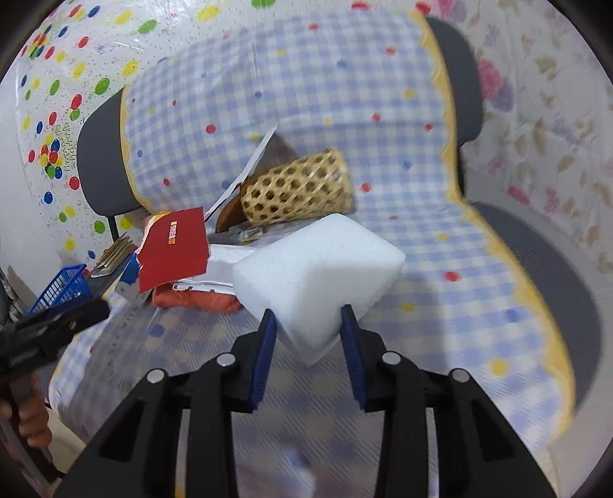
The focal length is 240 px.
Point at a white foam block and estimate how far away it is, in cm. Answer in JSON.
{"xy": [318, 272], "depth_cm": 13.1}
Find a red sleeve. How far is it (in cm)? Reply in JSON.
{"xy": [172, 249], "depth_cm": 21.0}
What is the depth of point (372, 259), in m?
0.146
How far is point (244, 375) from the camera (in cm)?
7.1
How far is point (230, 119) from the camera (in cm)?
29.8
